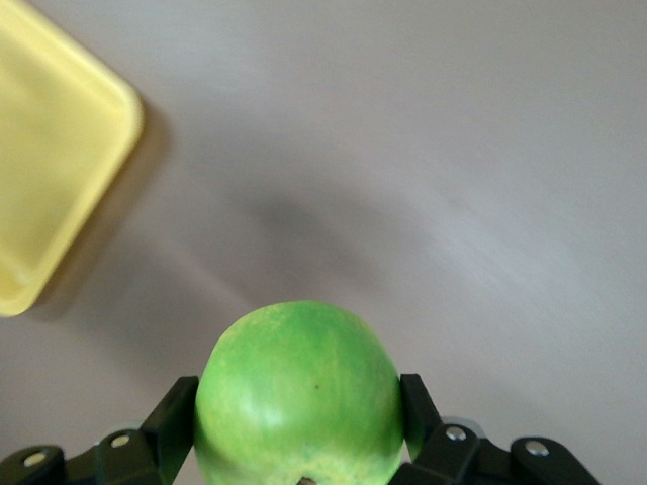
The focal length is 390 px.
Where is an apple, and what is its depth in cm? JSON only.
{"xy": [299, 404], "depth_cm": 12.0}
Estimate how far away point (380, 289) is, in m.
0.34
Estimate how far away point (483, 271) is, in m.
0.33
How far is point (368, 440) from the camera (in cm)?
12.2
